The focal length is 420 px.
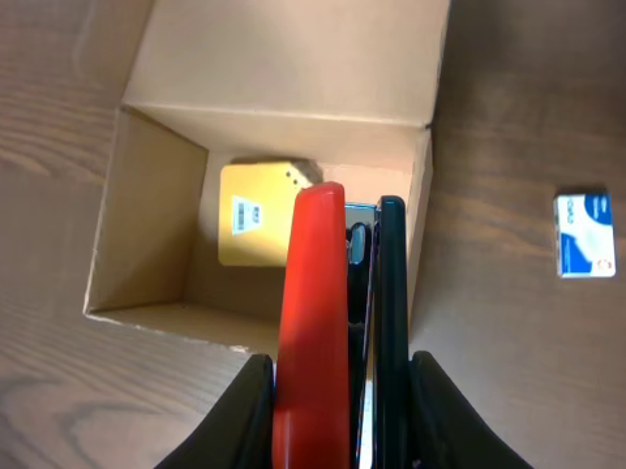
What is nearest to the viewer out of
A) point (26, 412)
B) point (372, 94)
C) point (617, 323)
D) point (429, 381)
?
point (429, 381)

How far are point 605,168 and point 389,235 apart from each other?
0.855ft

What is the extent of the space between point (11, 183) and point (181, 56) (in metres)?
0.277

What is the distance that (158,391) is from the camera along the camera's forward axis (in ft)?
1.187

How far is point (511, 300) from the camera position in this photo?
28.5 centimetres

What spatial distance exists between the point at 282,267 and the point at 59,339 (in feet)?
0.743

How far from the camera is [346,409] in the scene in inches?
2.99

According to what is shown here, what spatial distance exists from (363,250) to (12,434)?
459 mm

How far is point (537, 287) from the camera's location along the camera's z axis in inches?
11.06

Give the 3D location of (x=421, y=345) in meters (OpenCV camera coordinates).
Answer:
(0.079, 0.080, 0.301)

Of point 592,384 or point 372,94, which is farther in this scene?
point 592,384

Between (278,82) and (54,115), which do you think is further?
(54,115)

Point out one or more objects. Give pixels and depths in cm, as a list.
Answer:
- red-and-black stapler (329, 325): 8.2 cm

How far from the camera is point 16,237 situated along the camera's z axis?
1.382ft

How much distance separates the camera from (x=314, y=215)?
0.091m

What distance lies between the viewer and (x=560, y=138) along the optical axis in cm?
28.4

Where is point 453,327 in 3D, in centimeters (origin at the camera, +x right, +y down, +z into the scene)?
(10.0, 6.6, 29.5)

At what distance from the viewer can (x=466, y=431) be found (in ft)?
0.205
